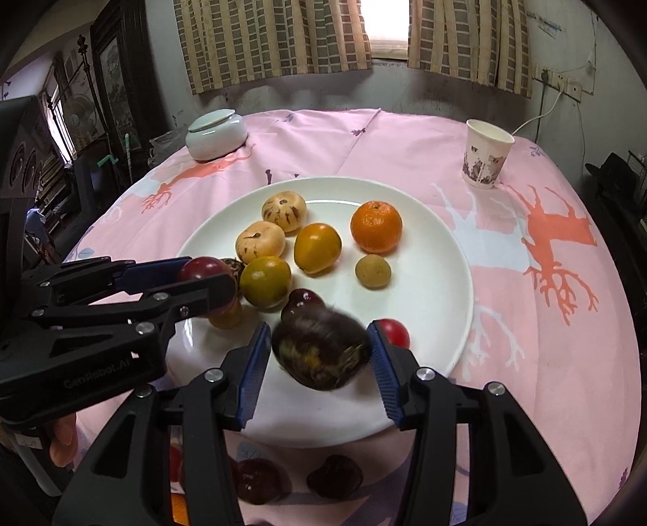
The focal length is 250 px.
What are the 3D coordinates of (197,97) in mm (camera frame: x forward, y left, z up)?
(1062, 707, 956)

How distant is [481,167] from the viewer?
260mm

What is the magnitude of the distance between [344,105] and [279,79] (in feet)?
1.081

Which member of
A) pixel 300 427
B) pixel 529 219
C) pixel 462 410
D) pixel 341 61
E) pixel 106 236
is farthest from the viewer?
pixel 341 61

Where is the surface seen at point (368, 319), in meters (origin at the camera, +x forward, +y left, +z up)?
(0.181, -0.036, -0.041)

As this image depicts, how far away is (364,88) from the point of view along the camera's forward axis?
2.723 feet

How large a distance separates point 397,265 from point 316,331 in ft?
0.431

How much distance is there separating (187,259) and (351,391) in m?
0.138

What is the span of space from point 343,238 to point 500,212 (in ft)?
0.659

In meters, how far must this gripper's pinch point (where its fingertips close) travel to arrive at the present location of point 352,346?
0.031

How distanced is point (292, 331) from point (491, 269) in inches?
7.73

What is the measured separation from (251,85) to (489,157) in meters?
1.156

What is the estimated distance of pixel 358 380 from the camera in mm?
150

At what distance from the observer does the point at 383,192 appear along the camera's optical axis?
0.245 meters

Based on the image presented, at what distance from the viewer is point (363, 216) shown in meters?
0.207

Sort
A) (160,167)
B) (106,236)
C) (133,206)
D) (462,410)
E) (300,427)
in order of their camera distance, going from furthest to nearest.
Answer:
(160,167)
(133,206)
(106,236)
(300,427)
(462,410)

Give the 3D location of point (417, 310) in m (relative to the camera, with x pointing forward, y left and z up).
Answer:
(0.177, -0.074, -0.035)

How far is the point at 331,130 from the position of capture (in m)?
0.442

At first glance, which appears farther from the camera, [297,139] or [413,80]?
[413,80]

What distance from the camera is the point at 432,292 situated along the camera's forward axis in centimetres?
18.1

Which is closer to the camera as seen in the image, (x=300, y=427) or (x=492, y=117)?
(x=300, y=427)

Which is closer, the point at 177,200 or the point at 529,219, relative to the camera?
the point at 529,219

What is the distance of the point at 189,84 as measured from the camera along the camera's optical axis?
99.8cm

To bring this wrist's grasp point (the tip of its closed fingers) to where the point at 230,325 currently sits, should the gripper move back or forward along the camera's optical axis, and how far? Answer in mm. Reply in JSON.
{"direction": "forward", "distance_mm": 50}

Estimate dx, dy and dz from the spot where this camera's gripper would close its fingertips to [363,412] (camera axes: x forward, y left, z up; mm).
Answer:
(-4, -24, -50)

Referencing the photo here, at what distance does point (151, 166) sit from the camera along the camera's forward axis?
1.041 metres

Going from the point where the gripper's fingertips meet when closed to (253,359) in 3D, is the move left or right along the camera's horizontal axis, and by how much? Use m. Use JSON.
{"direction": "left", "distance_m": 0.027}
